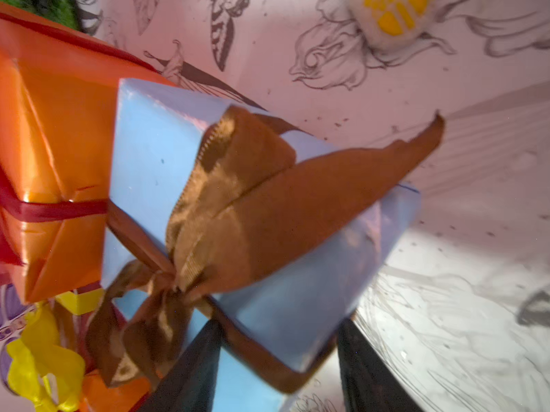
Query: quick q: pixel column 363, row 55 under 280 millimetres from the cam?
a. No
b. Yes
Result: b
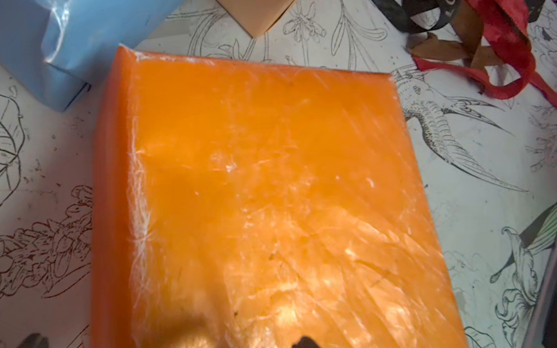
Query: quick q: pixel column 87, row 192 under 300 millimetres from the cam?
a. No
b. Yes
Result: b
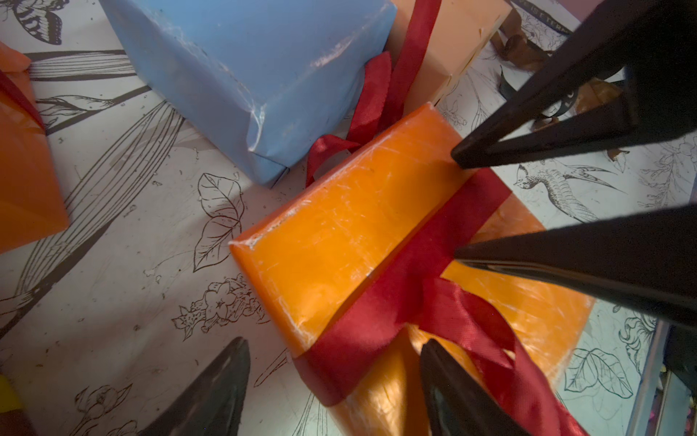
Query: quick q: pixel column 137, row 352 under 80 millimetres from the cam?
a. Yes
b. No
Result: b
